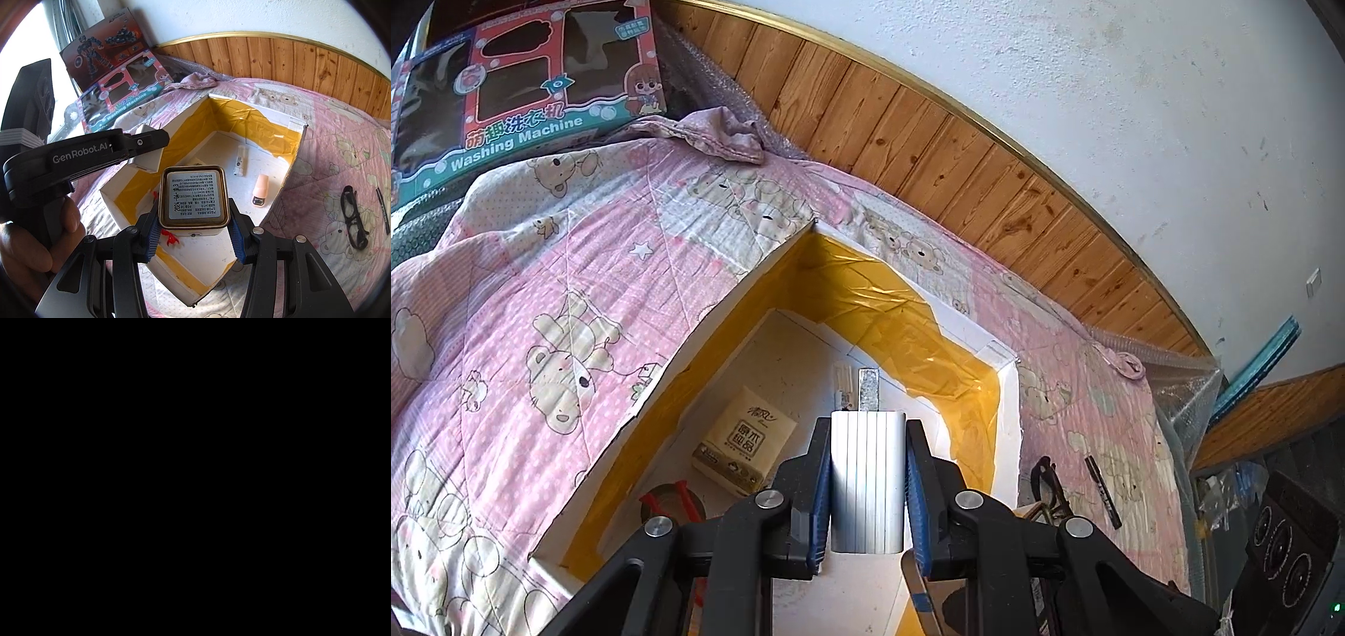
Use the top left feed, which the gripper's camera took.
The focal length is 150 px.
Q: Across, is the square metal tin @ (x=194, y=196) bigger than 70 mm? (Y/N)
A: N
Q: which one closer to camera, the square metal tin @ (x=194, y=196) or the white tube @ (x=239, y=160)?
A: the square metal tin
Q: Depth of the charger @ (x=147, y=159) from the viewer? (in mm)
A: 139 mm
